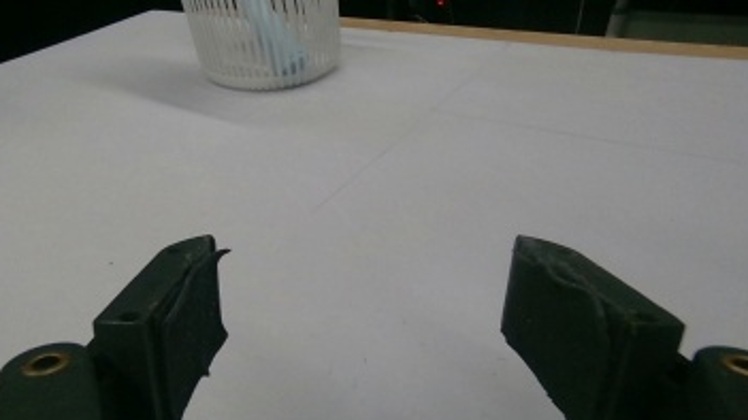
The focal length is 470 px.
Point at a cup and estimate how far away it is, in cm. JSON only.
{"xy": [263, 41], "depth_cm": 33.3}
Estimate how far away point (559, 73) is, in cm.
33.3
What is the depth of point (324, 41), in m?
0.363
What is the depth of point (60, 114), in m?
0.379
